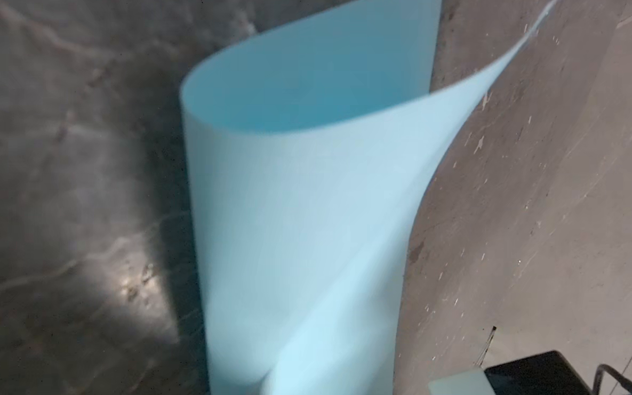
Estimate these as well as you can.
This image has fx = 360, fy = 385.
1. Looking at this photo, is pixel (168, 366) farther from the camera than pixel (575, 282)? Yes or no?
No.
2. How much further away from here is pixel (469, 383) than pixel (114, 362)? [m]
0.081 m.
3. does pixel (267, 353) sit closer to the lens than pixel (464, 35) does
Yes or no?
Yes.
4. Now find how far pixel (168, 366) is from pixel (464, 35). [m]
0.127 m.
5. What's the depth of pixel (205, 283) in this frame? [m]
0.064 m.
